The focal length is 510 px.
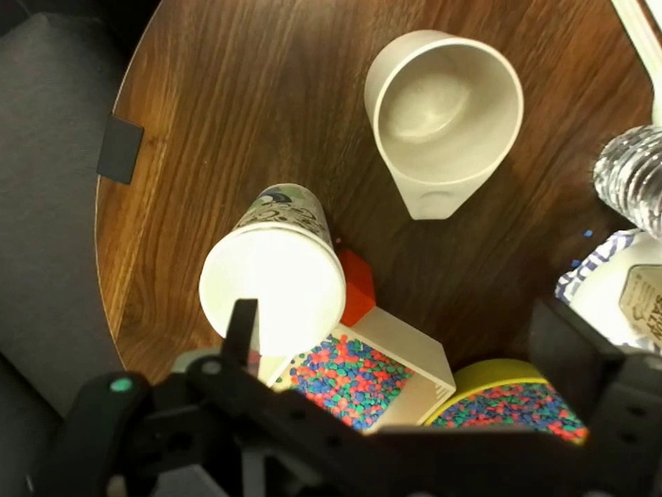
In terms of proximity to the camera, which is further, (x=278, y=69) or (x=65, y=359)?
(x=65, y=359)

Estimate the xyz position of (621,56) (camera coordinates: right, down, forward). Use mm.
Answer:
(201, -133, 363)

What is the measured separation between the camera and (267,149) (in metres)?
0.391

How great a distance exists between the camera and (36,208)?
0.975 metres

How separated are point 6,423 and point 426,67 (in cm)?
117.4

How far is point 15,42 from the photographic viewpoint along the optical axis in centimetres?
88.3

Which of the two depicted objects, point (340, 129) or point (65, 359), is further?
point (65, 359)

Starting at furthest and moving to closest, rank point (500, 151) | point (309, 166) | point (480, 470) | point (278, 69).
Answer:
point (309, 166), point (278, 69), point (500, 151), point (480, 470)

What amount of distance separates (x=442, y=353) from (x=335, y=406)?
0.117 meters

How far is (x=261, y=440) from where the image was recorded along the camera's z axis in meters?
0.089

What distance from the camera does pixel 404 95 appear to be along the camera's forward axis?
36.9 cm

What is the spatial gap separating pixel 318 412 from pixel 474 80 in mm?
300

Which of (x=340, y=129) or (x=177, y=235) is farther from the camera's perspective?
(x=177, y=235)

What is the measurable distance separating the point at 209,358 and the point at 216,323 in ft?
0.651

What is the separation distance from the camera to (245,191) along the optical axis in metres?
0.406

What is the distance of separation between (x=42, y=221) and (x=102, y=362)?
364 millimetres

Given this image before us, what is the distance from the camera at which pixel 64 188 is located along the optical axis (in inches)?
37.85

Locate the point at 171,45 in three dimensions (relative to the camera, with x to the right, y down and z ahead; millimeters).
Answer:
(-114, -144, 355)

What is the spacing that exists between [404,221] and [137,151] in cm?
22.0

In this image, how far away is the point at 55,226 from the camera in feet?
3.255

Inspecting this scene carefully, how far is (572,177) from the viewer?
40.3cm

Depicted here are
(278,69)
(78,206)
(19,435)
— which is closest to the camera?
(278,69)

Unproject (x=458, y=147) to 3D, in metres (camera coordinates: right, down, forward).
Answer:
(0.081, -0.065, 0.331)
